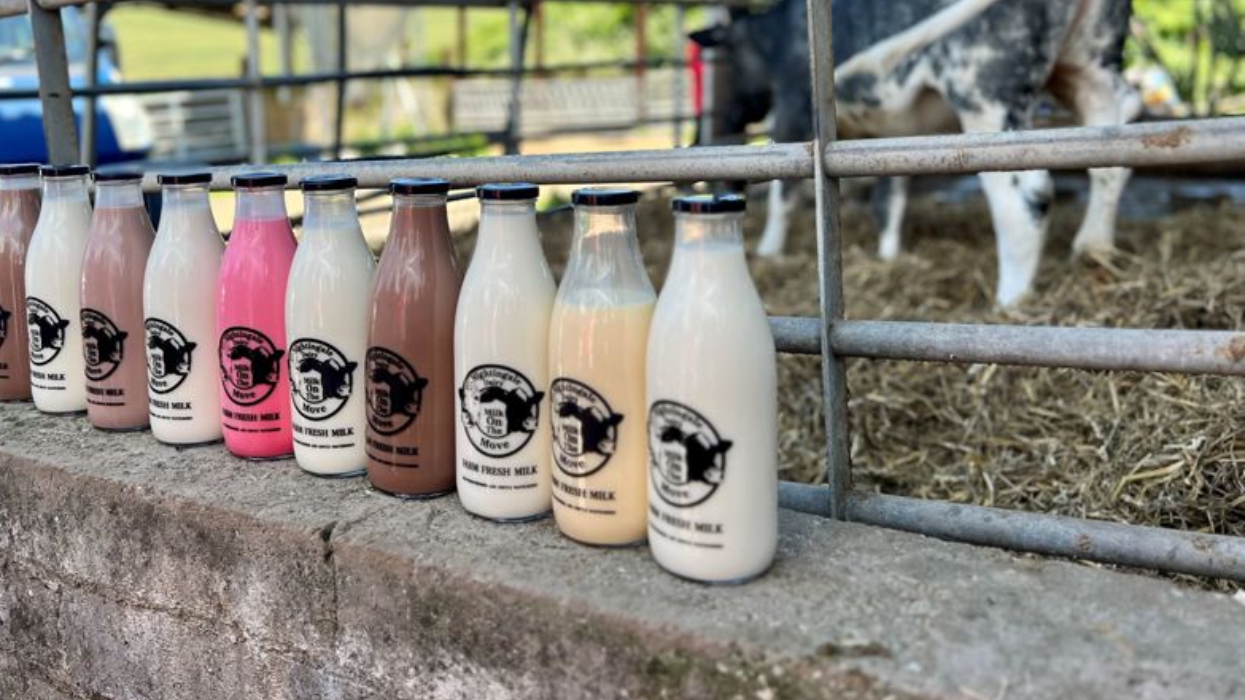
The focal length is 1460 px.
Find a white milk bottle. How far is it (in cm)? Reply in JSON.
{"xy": [713, 404], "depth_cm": 107.8}
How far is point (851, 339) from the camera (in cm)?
122.6
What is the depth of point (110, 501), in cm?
130.7
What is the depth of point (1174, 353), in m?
1.101
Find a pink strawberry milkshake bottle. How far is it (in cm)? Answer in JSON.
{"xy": [255, 322], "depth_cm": 131.5}
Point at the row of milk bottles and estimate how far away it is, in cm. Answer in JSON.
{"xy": [417, 350], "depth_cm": 122.0}
